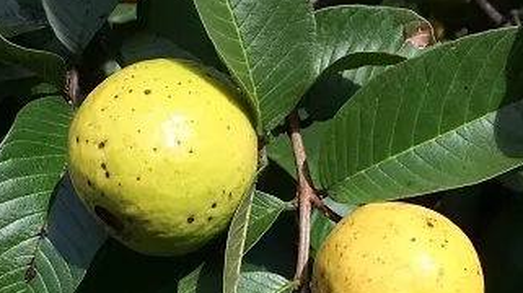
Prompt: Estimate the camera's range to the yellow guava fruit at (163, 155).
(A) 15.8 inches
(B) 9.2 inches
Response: A

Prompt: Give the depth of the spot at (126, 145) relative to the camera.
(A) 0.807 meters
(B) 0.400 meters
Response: B

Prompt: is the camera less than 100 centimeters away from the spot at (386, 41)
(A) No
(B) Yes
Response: B

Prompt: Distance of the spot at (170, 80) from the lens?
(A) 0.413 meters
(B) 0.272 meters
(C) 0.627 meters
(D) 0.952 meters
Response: A

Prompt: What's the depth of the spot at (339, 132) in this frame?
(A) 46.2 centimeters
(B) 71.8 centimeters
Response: A

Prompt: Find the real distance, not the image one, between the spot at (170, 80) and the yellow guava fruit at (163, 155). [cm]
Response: 2.8 centimeters

